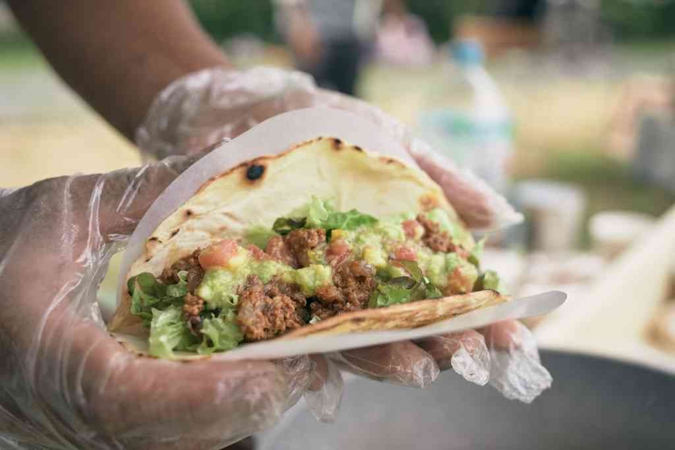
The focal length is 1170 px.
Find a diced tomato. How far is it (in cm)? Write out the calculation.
Position in the image: (219, 253)
Endpoints: (199, 262), (236, 245)
Size in pixels = sqrt((236 - 199)^2 + (262 - 245)^2) = 41 px
Actual size: about 1.5 cm
Distance from the camera = focal length * actual size / size in pixels = 1170 * 1.5 / 41 = 42.8 cm
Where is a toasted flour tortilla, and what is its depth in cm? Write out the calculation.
Position in the image: (295, 192)
Endpoints: (160, 224), (457, 219)
Size in pixels = sqrt((457 - 160)^2 + (224 - 219)^2) = 297 px
Actual size: about 11.4 cm
Distance from the camera = focal length * actual size / size in pixels = 1170 * 11.4 / 297 = 44.9 cm
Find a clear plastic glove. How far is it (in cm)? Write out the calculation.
Position in the image: (467, 192)
Endpoints: (204, 71), (534, 395)
Size in pixels = sqrt((534 - 204)^2 + (395 - 71)^2) = 462 px
Actual size: about 20.4 cm
Distance from the camera = focal length * actual size / size in pixels = 1170 * 20.4 / 462 = 51.7 cm
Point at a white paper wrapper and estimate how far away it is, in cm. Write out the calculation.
Position in the image: (279, 142)
Endpoints: (188, 169), (539, 314)
Size in pixels = sqrt((539 - 188)^2 + (314 - 169)^2) = 380 px
Actual size: about 13.9 cm
Distance from the camera = focal length * actual size / size in pixels = 1170 * 13.9 / 380 = 42.8 cm
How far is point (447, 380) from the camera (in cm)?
48.2
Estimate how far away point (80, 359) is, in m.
0.373
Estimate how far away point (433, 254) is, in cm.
46.3
